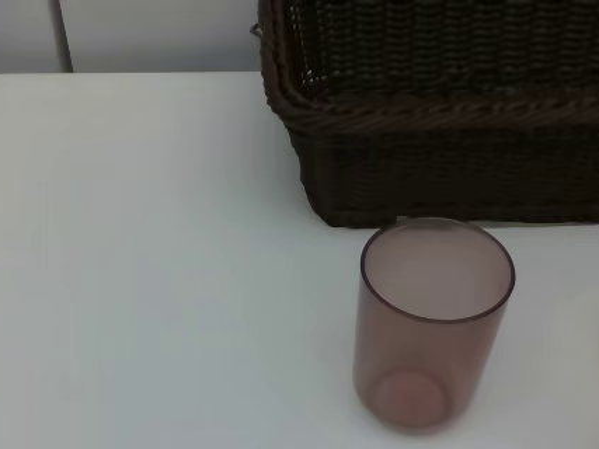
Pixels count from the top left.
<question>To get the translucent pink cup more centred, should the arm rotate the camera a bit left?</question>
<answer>no</answer>
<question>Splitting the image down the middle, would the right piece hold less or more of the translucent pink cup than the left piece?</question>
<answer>more</answer>
